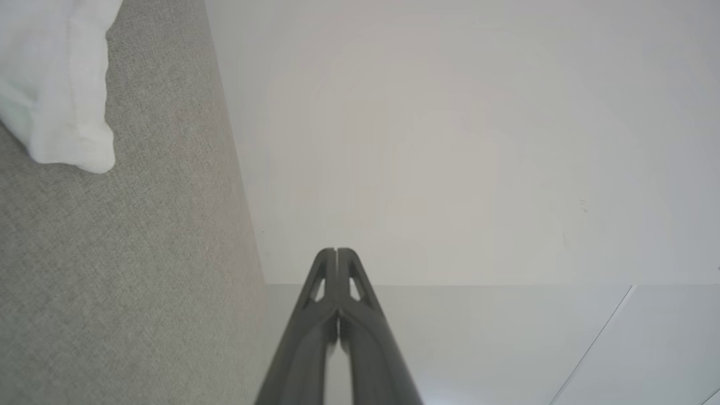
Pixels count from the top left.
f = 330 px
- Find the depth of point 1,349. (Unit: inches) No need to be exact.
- Point 1,349 sits about 4 inches away.
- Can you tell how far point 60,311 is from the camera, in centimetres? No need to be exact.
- 14 centimetres or so.
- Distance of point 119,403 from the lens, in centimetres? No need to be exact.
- The camera is 17 centimetres from point 119,403.
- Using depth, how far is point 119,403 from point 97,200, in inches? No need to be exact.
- Close to 5 inches.
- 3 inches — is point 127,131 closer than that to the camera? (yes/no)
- no
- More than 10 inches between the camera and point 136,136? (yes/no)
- no
